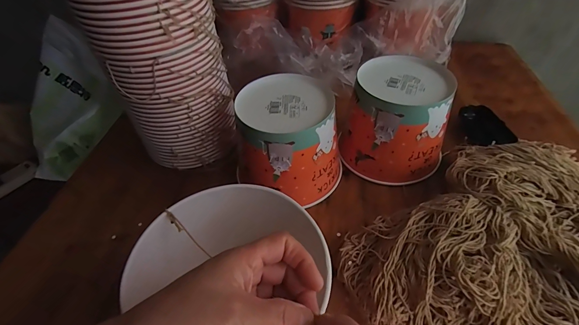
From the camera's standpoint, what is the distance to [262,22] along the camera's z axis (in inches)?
22.12

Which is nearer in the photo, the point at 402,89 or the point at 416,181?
the point at 402,89

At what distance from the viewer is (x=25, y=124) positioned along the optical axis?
78.3cm

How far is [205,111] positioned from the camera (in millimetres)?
439

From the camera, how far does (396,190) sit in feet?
1.462

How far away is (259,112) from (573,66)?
825 millimetres

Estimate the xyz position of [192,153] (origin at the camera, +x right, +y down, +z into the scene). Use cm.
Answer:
(-15.4, -1.4, 48.0)

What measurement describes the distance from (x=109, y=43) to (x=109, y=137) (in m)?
0.233

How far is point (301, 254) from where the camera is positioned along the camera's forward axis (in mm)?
223

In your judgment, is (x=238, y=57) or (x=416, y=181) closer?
(x=416, y=181)

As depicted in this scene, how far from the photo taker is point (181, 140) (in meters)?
0.453

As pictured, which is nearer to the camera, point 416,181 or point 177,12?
point 177,12

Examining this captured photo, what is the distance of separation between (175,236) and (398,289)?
233 millimetres

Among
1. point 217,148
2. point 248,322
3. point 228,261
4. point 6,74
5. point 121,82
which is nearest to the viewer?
point 248,322

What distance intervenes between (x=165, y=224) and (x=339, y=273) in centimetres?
20.9

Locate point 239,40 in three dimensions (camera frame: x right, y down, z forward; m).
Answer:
(-0.090, -0.222, 0.549)

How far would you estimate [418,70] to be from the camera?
0.428 metres

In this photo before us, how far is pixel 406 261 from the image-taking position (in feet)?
1.077

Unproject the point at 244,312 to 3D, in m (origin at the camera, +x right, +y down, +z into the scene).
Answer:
(-0.027, 0.088, 0.178)

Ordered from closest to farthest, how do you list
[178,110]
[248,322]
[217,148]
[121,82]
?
[248,322] < [121,82] < [178,110] < [217,148]

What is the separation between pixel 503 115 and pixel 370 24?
292mm

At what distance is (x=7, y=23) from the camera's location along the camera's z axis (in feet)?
3.182

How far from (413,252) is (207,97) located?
13.03 inches
